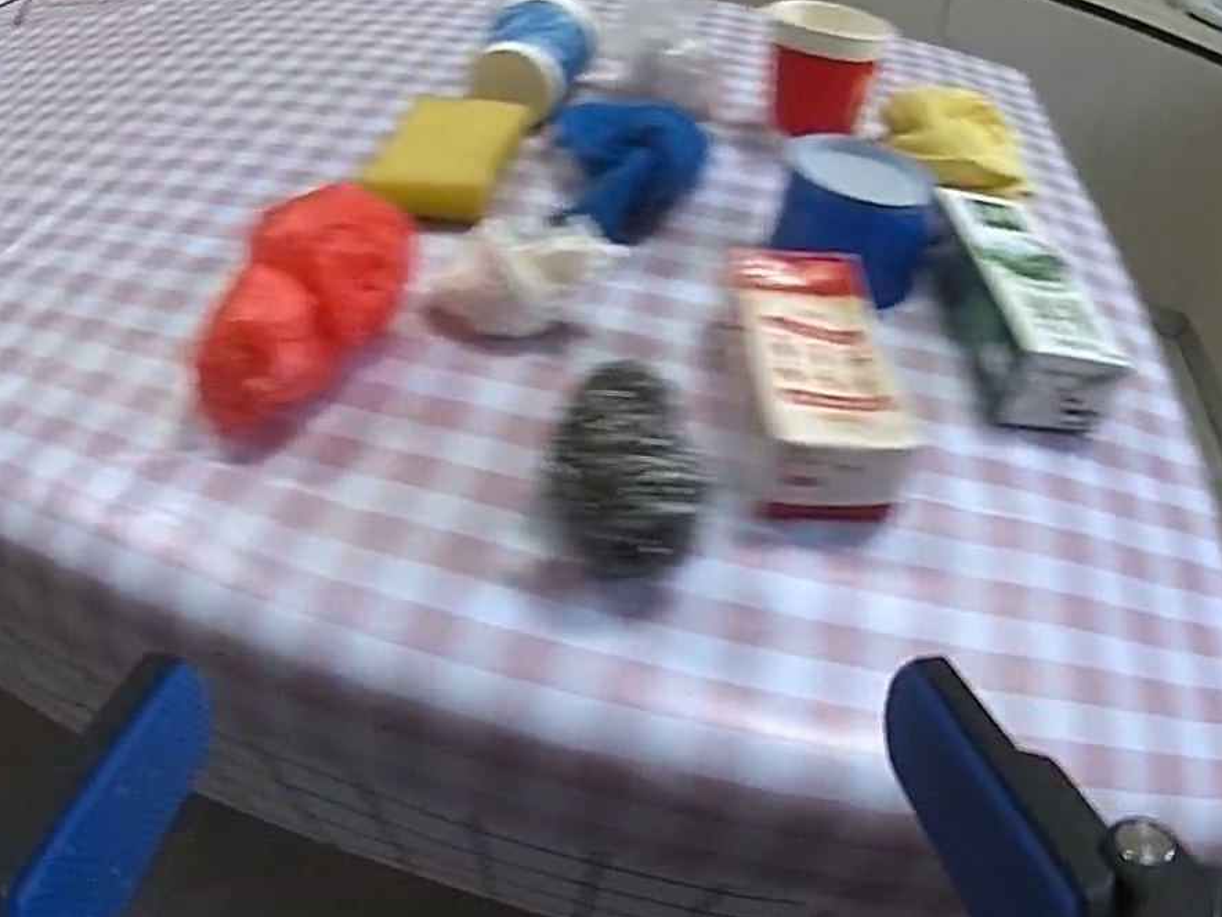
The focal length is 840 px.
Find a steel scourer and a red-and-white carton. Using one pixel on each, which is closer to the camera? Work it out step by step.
Steel scourer: at (622, 483), depth ≈ 22.9 cm
Red-and-white carton: at (820, 383), depth ≈ 27.1 cm
Depths: 22.9 < 27.1
Answer: steel scourer
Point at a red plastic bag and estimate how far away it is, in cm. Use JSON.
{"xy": [308, 300], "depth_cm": 28.4}
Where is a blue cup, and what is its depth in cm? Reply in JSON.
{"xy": [854, 210], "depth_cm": 32.9}
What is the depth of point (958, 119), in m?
0.425
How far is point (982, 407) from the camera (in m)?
0.311
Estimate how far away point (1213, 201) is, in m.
1.513
